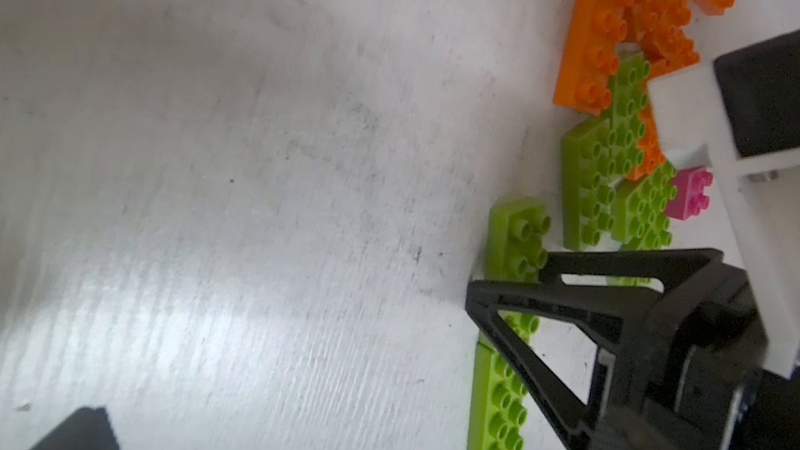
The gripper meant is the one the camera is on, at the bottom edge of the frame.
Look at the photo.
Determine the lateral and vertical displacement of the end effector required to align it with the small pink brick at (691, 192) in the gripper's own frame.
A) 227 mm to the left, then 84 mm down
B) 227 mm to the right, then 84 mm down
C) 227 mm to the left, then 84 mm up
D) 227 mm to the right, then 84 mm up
B
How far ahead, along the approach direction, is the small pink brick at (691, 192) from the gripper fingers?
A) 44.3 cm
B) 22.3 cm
B
